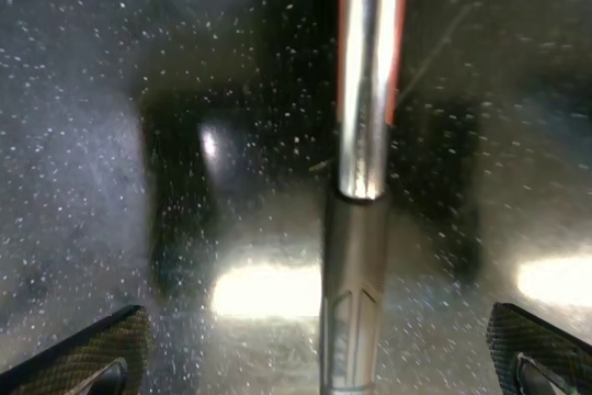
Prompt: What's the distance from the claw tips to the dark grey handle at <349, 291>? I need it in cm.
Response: I estimate 1.0cm.

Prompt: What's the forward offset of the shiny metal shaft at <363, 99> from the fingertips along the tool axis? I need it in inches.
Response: 0.5in forward.

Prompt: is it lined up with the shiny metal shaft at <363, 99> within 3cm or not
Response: no

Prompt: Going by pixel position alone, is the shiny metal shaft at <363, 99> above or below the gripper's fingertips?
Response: The shiny metal shaft at <363, 99> appears above the gripper's fingertips in the image.

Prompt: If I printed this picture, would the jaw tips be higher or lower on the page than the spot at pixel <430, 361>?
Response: The jaw tips are higher in the picture.

